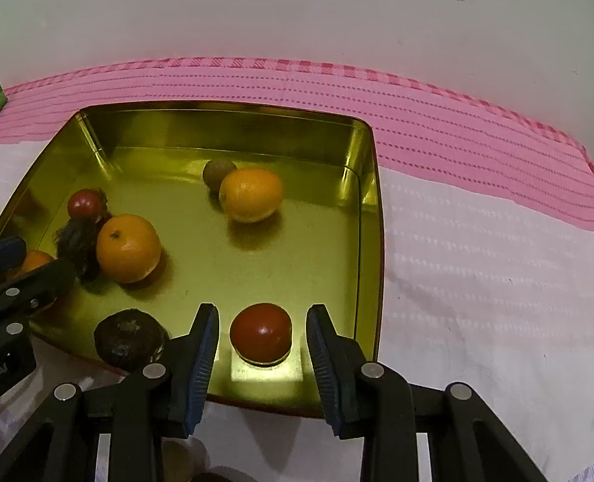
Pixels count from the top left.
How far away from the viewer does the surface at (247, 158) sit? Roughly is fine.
23cm

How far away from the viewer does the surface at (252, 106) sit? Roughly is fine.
19cm

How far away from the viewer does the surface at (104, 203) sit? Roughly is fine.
18cm

